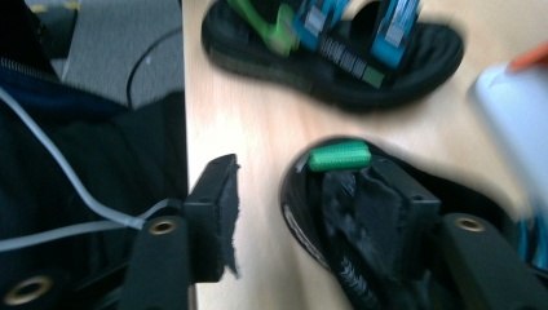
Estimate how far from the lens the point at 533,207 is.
175 millimetres
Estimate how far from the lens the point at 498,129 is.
193 millimetres
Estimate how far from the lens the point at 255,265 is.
162 millimetres
